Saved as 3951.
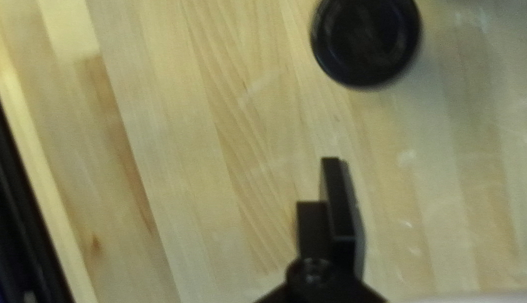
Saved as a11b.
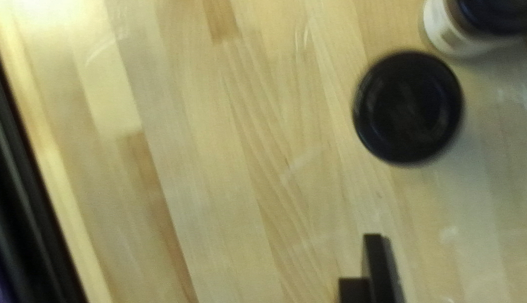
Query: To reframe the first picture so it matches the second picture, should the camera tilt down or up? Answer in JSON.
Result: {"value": "up"}
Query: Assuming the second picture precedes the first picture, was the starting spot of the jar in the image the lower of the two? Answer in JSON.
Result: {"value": "yes"}
